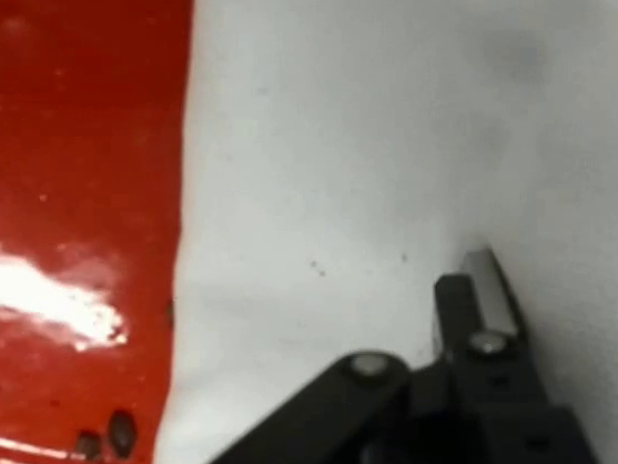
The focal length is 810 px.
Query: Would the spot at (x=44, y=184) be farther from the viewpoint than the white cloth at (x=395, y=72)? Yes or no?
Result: Yes
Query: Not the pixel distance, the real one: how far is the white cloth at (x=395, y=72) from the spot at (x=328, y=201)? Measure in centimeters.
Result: 2.9
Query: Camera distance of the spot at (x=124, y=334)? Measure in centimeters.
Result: 20.6
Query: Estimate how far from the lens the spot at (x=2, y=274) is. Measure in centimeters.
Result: 19.7
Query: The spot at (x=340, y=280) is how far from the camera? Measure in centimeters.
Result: 16.8
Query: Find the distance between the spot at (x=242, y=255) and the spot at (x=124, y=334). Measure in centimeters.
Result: 5.0
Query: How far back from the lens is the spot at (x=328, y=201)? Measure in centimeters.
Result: 16.6
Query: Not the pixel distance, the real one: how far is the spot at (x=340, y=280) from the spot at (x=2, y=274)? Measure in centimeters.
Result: 8.2
